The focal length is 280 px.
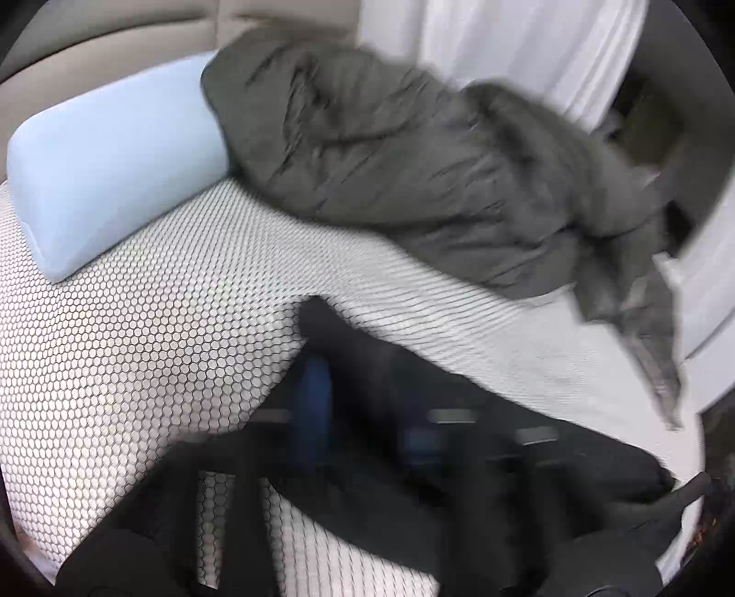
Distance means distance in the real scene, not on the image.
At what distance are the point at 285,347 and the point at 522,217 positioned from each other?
0.420m

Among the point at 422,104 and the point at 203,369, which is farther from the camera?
the point at 422,104

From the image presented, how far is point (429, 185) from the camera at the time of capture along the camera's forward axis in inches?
15.17

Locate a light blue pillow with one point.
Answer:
(106, 169)

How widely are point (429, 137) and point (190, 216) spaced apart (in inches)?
15.55

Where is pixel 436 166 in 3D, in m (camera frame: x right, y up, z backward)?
(0.113, 0.192, -0.389)

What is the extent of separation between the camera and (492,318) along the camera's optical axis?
0.412m

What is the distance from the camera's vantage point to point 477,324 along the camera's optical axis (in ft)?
1.292

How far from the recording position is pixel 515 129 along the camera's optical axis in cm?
51.4

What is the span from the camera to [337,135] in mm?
419

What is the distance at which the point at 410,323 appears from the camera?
356mm

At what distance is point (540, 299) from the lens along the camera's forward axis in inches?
18.41

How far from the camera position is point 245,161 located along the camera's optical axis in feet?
1.256

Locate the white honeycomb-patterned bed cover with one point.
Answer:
(137,345)

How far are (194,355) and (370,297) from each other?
222 millimetres

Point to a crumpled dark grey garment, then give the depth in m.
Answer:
(437, 174), 0.387 m

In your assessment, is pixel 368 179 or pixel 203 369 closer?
pixel 203 369

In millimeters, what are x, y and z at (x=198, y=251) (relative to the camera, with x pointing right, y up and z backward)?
(-211, 53, -322)

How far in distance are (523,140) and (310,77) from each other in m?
0.478

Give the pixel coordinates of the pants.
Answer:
[459,441]
